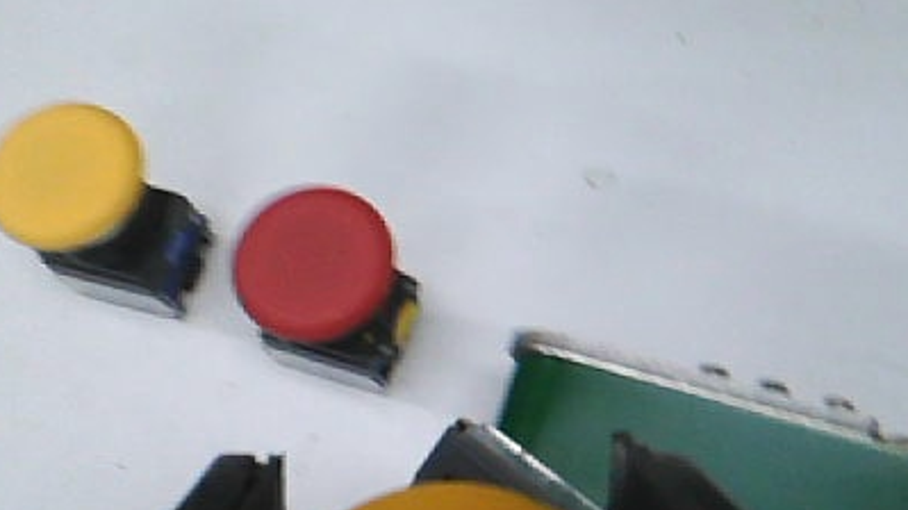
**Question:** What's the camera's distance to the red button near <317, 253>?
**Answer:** 0.257m

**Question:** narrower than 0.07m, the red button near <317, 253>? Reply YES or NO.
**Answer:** YES

